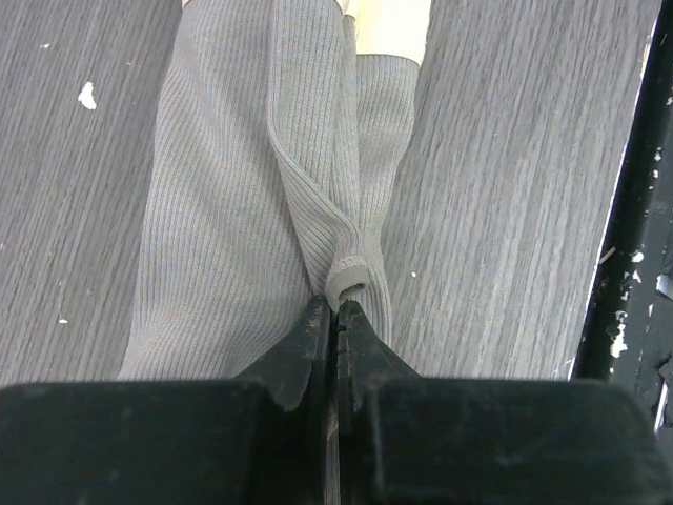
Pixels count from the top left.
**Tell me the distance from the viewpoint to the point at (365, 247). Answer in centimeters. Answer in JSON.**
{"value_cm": 14.2}

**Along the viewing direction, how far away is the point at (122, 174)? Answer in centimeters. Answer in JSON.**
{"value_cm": 16.4}

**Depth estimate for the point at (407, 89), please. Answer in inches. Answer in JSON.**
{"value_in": 6.0}

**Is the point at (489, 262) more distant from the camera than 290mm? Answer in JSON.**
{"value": false}

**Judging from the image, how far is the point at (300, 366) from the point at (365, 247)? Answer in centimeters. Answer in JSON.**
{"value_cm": 6.1}

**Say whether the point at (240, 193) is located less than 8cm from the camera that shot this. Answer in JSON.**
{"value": false}

